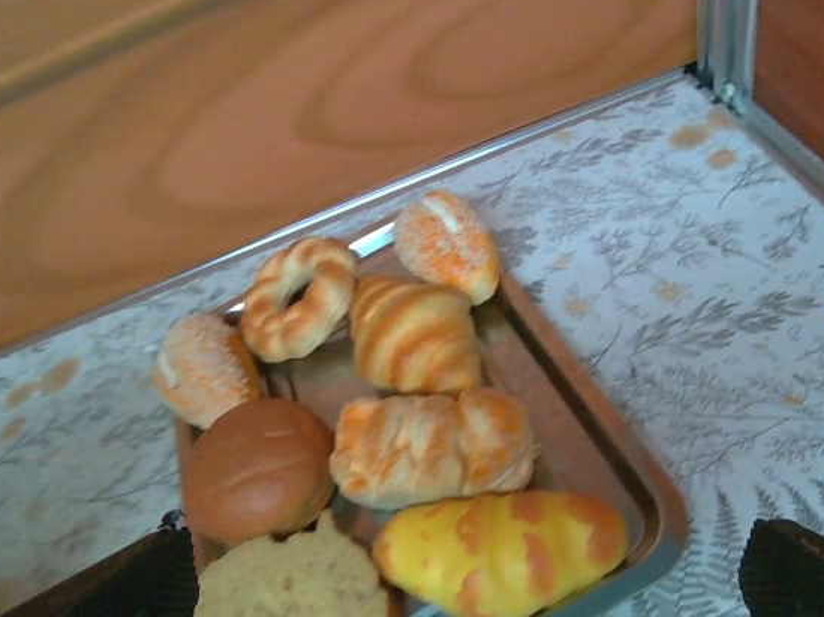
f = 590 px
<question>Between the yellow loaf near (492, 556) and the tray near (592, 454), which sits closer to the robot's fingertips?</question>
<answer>the yellow loaf</answer>
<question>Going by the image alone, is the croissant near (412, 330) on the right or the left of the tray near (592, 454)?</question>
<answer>left</answer>
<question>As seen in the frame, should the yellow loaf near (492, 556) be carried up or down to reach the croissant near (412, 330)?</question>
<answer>up</answer>
